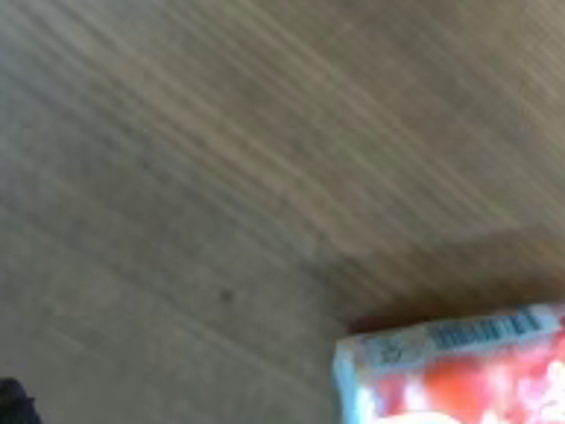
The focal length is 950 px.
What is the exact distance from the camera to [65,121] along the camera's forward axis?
21.6 cm

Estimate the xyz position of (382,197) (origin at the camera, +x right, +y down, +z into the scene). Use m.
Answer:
(0.024, -0.003, 0.226)

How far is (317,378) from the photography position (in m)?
0.232

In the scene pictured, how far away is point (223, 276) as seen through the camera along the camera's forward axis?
226 millimetres

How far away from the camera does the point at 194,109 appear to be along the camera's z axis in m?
0.218

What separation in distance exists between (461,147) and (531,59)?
0.028 m

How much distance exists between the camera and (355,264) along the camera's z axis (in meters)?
0.228

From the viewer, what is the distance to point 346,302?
0.230 metres

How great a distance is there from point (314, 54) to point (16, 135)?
0.064m

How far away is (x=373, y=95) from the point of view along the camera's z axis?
0.221m

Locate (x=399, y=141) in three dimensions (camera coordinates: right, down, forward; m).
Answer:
(0.027, -0.016, 0.224)

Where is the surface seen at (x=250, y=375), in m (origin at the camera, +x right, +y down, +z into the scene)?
(-0.006, 0.037, 0.230)

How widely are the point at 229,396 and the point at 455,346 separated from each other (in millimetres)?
54

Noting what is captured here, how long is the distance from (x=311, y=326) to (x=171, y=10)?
78 mm

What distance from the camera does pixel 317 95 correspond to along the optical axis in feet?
0.722

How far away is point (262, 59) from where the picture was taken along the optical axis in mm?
217

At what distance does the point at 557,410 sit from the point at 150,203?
10.0 centimetres

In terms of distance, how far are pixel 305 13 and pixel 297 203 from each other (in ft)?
0.142
